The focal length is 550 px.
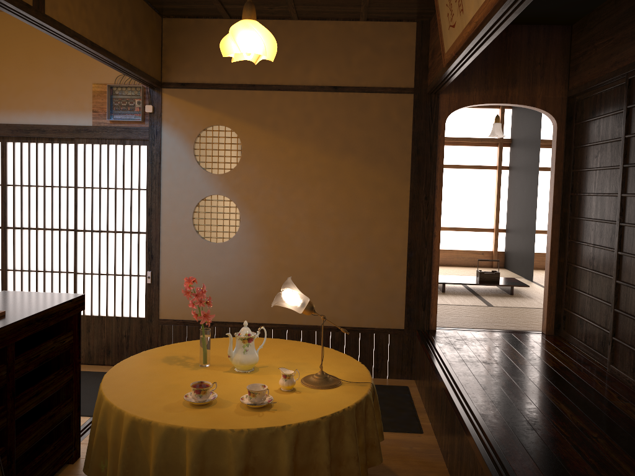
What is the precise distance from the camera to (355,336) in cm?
475

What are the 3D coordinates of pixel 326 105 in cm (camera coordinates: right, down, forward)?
(8, -99, 465)

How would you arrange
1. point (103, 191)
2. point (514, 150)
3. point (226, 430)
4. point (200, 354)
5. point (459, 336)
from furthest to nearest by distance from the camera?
point (514, 150)
point (103, 191)
point (459, 336)
point (200, 354)
point (226, 430)

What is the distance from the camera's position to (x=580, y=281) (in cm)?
435

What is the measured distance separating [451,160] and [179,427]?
11710 mm

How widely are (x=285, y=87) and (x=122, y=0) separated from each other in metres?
1.42

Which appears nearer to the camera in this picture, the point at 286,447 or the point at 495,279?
the point at 286,447

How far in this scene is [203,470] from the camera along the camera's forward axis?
2.09 meters

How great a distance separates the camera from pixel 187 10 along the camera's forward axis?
4485 mm

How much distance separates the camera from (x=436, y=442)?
3566mm

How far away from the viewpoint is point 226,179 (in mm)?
4727

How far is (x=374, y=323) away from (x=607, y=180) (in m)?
2.13

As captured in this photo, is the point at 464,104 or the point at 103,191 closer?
the point at 464,104

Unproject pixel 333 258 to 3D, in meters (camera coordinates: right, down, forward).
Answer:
(0.14, 0.32, 4.72)

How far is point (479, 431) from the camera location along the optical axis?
2.73 m

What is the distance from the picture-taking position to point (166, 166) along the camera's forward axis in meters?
4.75

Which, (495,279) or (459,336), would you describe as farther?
(495,279)

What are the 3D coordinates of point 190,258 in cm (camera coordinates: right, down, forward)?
(-110, 31, 478)

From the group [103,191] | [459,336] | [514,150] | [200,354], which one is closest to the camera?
[200,354]

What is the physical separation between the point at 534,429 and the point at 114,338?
11.7 feet

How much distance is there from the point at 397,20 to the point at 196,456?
12.3 feet

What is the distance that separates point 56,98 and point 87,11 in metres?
1.67

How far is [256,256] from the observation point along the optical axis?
475 centimetres
